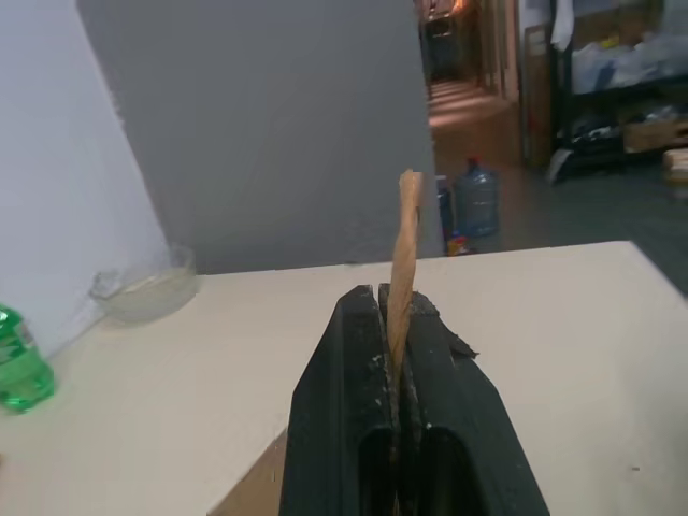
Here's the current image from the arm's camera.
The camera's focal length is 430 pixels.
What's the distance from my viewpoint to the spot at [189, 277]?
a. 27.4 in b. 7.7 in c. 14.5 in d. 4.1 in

a

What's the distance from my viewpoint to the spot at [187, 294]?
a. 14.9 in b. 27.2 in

b

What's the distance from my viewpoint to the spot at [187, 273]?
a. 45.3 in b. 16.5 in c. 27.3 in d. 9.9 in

c

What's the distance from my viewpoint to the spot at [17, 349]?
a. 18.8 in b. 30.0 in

a

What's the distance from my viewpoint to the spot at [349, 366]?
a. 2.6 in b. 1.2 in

a

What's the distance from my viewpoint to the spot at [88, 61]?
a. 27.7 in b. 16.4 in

a

